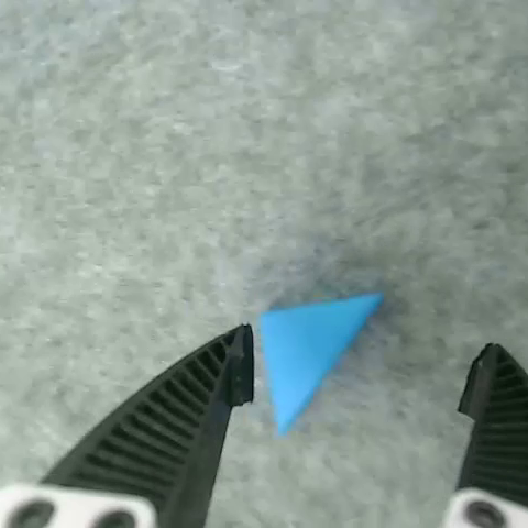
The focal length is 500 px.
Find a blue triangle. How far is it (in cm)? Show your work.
Position in the image: (309, 341)
Opposite edges: (262, 315), (332, 366)
Apparent size = √((332 - 262)² + (366 - 315)²) = 87 px
Real size ≈ 2.3 cm
Depth = focal length · real size / apparent size = 500 · 2.3 / 87 = 13.2 cm
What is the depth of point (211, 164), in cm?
15.5
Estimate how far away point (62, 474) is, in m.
0.080
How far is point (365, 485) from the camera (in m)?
0.138
